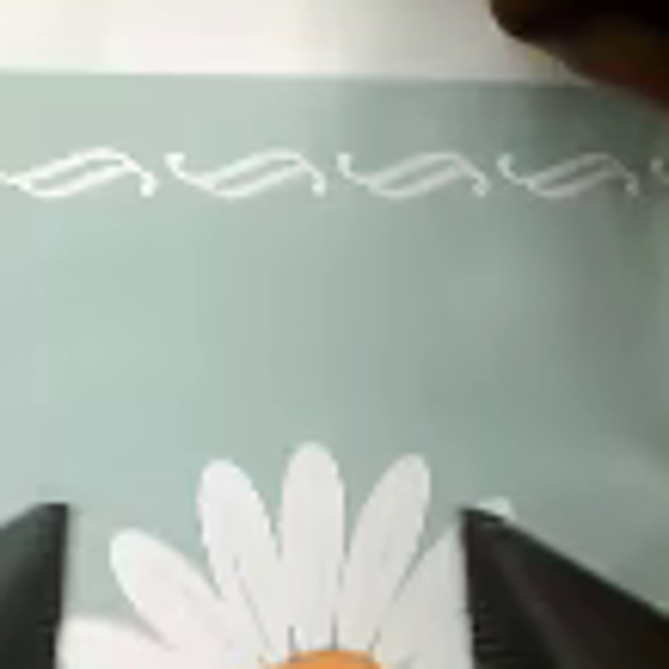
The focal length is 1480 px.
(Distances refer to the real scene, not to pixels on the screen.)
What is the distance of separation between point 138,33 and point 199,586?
0.359ft

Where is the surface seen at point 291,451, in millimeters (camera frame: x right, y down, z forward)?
(-9, 24, 298)

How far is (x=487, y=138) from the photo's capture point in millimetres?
308

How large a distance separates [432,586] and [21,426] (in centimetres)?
9.2

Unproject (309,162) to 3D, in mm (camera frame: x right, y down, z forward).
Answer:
(-5, -35, 296)

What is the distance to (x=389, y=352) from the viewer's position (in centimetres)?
30.4

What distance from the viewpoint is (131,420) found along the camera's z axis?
0.288 meters

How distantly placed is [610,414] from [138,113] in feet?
0.393

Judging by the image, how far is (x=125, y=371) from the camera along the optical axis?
0.942 feet

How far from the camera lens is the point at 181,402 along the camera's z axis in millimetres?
291

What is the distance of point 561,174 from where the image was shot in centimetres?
31.3

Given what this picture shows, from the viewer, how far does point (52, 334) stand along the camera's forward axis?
0.282 m

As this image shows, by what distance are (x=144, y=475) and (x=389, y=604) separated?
59mm

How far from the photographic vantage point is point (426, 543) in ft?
1.012

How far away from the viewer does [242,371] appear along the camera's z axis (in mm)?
294

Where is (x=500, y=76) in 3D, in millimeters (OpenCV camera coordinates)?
(34, -54, 308)

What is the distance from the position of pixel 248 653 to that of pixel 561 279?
102 mm
